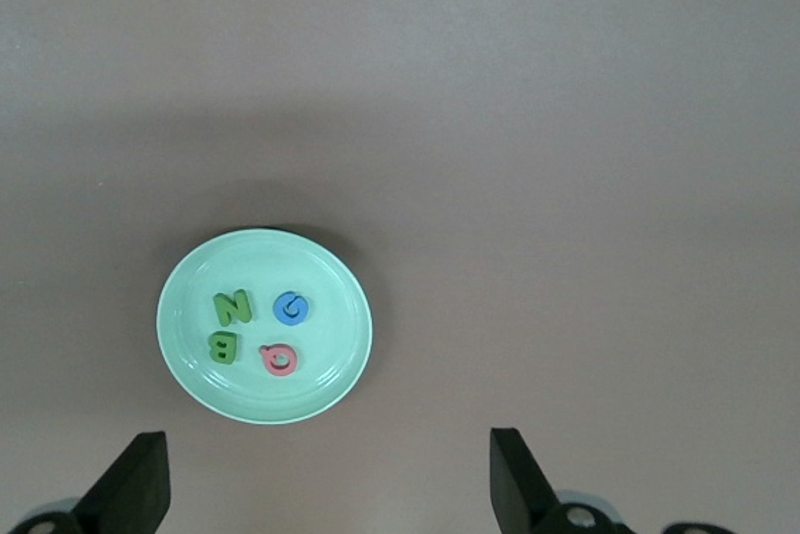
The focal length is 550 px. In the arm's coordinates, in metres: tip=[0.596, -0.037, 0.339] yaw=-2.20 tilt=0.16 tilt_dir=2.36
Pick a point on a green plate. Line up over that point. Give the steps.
Green plate: at (334, 275)
Spot straight below the gripper: (357, 201)
Offset right in the image ≈ -0.023 m
Offset up in the image ≈ -0.069 m
Image right, in the arm's axes = (cos(yaw), sin(yaw)) = (cos(-2.20), sin(-2.20)) = (-0.589, -0.808)
Image up, in the arm's axes = (-sin(yaw), cos(yaw)) = (0.808, -0.589)
Move = offset right × image right + offset up × image up = -0.023 × (-0.589, -0.808) + (-0.069) × (0.808, -0.589) = (-0.042, 0.059) m
Goal = tip + move = (0.596, -0.037) + (-0.042, 0.059) = (0.554, 0.022) m
Length of the move = √((-0.042)² + 0.059²) = 0.072 m
Lined up already (within 0.02 m)? 0.072 ≥ 0.02, so no
